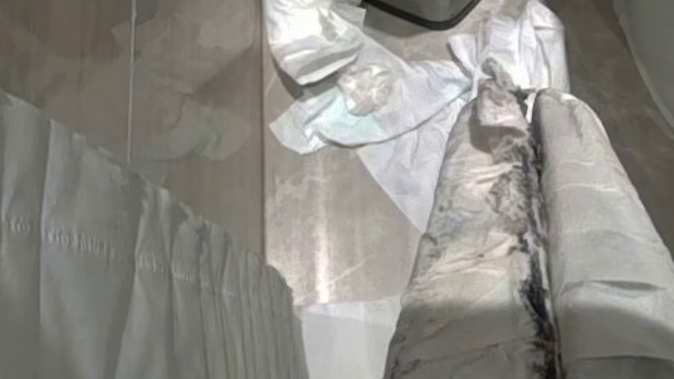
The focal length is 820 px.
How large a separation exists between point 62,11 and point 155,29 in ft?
0.38

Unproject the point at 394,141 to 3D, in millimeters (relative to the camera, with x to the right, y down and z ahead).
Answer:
(53, -42, 721)

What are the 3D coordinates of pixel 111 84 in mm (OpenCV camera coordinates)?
(-119, -57, 459)

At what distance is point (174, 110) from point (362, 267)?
23.4 cm

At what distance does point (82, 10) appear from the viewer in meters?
0.43

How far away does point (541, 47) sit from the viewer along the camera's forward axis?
0.70m

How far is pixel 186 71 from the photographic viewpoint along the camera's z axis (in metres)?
0.57

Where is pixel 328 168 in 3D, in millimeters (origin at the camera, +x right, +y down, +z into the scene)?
(-4, -19, 725)

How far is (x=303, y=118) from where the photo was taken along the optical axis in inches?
28.76

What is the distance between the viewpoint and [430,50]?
737 millimetres

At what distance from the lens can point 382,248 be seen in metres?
0.70

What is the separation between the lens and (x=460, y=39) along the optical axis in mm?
731

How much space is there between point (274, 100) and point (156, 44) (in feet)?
0.73

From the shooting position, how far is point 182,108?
558mm

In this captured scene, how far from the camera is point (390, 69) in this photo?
0.73m
